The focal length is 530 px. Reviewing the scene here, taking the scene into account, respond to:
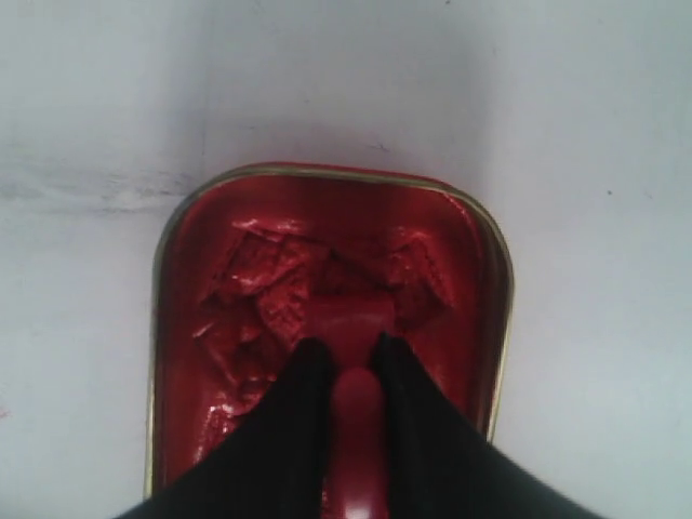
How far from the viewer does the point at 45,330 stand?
138 millimetres

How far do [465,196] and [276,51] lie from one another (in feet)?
0.199

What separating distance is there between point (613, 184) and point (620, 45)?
0.036 m

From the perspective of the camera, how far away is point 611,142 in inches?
5.61

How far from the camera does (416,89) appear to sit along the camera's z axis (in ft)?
0.445

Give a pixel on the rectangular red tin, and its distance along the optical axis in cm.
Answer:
(325,174), 13.1 cm

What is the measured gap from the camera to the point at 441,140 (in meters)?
0.138

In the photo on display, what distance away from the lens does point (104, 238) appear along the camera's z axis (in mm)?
135

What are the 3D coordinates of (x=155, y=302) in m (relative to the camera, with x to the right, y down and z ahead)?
(-0.049, 0.017, 0.139)

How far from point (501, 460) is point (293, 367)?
0.136 feet

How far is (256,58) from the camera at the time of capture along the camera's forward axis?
131 mm

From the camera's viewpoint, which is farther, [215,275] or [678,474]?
[678,474]

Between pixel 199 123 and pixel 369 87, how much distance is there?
0.043m

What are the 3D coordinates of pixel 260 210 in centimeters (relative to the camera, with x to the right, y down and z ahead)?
(-2.1, -0.6, 13.1)

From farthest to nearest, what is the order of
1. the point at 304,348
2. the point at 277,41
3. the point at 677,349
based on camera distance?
the point at 677,349 → the point at 277,41 → the point at 304,348

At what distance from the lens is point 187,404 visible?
0.442 ft

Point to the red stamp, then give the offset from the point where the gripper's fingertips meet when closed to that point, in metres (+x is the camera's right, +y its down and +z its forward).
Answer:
(356,427), offset (0.001, 0.005, -0.016)

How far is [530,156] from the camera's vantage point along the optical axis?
141 mm

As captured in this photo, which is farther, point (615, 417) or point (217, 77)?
point (615, 417)
